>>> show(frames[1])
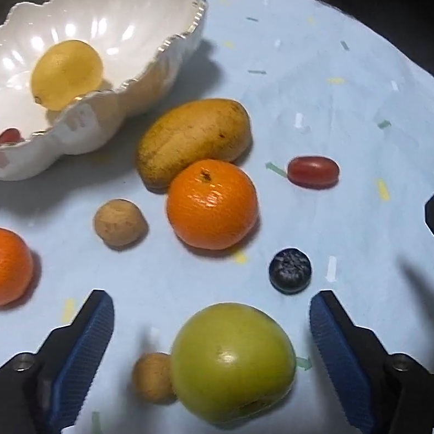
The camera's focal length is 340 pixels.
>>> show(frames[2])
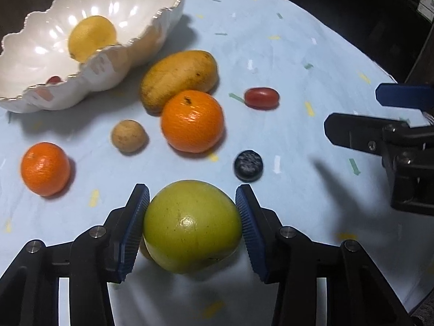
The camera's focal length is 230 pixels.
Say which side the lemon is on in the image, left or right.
left
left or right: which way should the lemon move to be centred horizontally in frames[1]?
right
